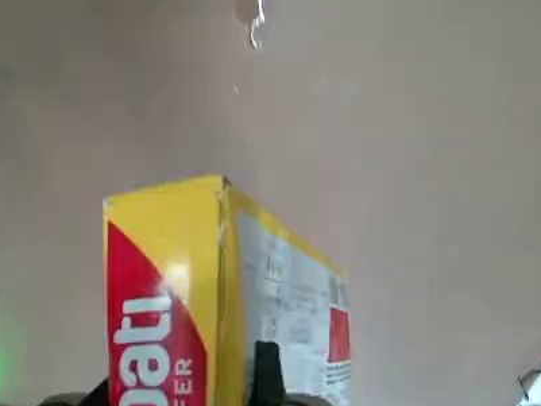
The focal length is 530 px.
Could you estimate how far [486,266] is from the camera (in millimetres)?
719

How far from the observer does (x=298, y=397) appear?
12.0 centimetres

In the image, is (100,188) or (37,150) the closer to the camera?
(37,150)

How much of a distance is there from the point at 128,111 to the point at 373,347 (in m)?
0.577

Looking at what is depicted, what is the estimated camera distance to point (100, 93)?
0.442 meters

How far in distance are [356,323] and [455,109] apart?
0.386 m

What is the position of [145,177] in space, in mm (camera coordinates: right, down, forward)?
(-126, -26, 519)

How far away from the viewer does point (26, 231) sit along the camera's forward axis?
1.809ft

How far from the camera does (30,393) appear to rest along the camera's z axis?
2.703ft

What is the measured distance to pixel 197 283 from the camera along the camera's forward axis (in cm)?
11.0

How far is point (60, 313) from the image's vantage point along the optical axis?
672 mm

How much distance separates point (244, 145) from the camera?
1.661 feet

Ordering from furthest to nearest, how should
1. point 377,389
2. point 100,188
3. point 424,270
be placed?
point 377,389, point 424,270, point 100,188

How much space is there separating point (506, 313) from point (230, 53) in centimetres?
62.5

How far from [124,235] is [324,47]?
14.29 inches

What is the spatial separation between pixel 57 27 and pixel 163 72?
0.090m

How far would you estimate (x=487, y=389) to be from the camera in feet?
3.397

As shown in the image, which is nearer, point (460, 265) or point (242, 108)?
point (242, 108)

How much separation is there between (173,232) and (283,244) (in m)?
0.063

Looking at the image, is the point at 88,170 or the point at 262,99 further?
the point at 88,170

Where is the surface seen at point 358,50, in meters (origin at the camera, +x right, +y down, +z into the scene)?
(0.074, -0.129, 0.447)

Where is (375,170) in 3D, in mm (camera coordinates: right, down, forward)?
(109, -34, 556)

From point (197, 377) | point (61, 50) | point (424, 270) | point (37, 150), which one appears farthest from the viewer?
point (424, 270)
